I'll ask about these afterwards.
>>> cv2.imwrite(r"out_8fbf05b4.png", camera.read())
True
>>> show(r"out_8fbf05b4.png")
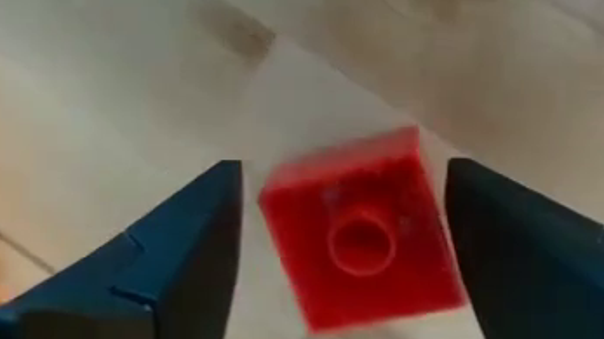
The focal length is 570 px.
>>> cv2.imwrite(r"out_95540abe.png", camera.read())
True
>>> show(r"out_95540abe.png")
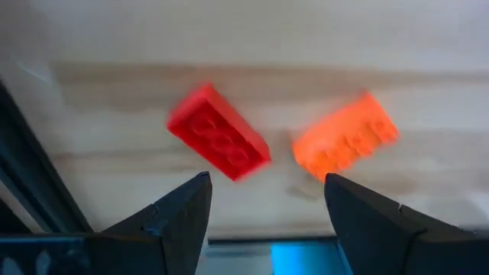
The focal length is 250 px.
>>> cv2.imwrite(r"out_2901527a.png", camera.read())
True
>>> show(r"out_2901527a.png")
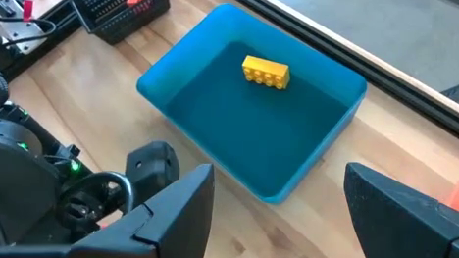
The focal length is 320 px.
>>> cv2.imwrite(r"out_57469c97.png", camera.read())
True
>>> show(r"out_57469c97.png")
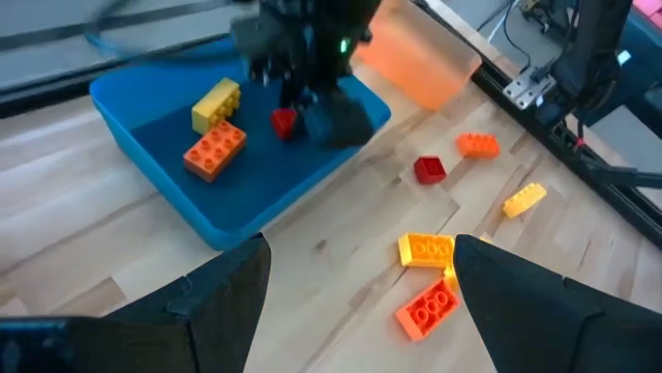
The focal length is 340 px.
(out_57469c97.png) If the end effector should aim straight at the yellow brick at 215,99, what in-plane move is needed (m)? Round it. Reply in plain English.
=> The planar move that aligns the end effector with the yellow brick at 215,99 is 0.14 m to the left and 0.02 m up.
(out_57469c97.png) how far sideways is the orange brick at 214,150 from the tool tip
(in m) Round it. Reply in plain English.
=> The off-center distance of the orange brick at 214,150 from the gripper centerline is 0.13 m to the left.
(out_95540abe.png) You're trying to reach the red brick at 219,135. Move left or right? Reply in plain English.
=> Horizontally, the red brick at 219,135 is offset from the gripper to the left.
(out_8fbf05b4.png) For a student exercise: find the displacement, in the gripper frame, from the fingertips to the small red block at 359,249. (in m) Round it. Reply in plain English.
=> Getting the fingertips onto the small red block at 359,249 requires moving 0.00 m to the left, 0.01 m down and 0.00 m back.
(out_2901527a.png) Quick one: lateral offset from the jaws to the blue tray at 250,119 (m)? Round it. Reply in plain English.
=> To be in line with the blue tray at 250,119, the fingertips should slide 0.02 m to the left.
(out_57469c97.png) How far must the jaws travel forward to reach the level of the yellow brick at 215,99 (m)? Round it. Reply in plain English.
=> Moving straight along its axis, the tool tip reaches the level of the yellow brick at 215,99 after 0.27 m.
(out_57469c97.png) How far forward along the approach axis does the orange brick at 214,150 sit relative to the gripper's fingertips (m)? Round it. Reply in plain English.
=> The along-axis distance from the fingertips to the orange brick at 214,150 works out to 0.23 m.
